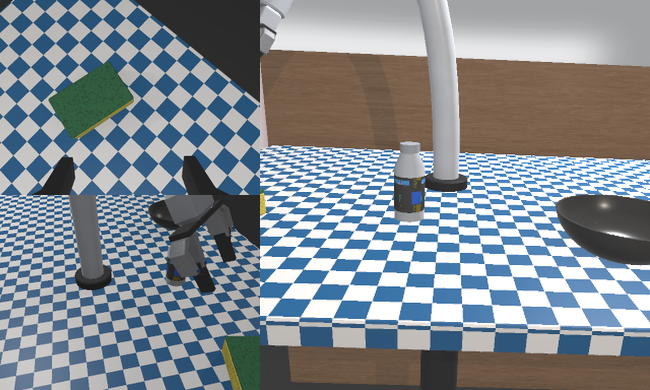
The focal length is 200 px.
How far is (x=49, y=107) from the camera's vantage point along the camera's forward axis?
337mm

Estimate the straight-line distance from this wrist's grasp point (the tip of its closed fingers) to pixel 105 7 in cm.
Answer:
33.2

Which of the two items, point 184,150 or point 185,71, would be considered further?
point 185,71

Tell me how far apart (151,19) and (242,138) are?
0.834 ft

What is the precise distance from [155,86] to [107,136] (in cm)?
11.7

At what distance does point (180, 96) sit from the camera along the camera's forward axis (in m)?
0.336

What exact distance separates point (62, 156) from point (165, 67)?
225 mm

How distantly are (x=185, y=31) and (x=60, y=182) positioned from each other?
1.342 metres

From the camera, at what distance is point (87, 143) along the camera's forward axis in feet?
1.067

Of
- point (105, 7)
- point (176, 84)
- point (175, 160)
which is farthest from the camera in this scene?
point (105, 7)

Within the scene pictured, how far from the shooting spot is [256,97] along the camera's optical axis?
1202 millimetres

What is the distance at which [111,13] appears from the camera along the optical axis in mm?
365

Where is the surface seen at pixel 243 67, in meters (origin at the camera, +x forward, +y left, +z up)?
(1.236, -0.702, 0.184)

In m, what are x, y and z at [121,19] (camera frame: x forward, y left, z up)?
(0.363, 0.015, 0.143)

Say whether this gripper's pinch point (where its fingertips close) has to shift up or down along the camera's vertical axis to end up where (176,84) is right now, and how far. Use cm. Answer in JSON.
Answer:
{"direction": "up", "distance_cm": 6.1}

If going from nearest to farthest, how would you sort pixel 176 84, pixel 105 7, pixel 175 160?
pixel 175 160, pixel 176 84, pixel 105 7

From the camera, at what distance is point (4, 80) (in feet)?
1.139

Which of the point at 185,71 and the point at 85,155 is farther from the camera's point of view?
the point at 185,71

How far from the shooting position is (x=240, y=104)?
331 mm

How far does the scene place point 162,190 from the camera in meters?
0.310

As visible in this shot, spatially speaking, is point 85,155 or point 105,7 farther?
point 105,7

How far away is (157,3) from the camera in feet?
4.348

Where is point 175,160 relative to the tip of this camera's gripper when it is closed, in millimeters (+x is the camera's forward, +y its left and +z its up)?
(207, -74, -62)

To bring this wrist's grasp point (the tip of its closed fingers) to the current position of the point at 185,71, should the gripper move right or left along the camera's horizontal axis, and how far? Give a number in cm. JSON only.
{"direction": "right", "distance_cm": 9.5}

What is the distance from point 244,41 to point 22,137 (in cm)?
136.6

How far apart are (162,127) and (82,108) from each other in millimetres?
132

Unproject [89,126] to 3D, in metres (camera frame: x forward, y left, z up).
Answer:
(0.290, 0.059, -0.042)
